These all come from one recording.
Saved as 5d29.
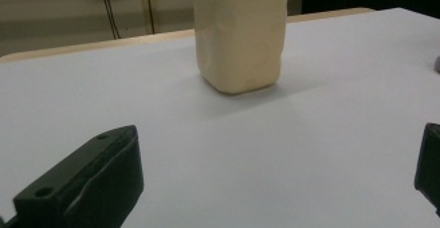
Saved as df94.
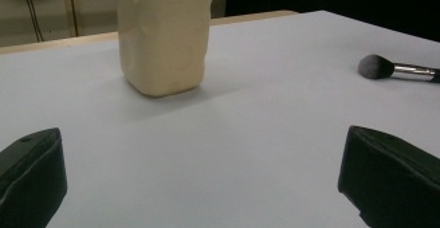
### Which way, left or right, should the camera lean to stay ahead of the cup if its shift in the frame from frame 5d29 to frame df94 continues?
left

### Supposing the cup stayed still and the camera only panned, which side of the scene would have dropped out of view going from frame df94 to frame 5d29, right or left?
right

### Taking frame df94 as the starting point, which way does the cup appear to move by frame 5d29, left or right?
right

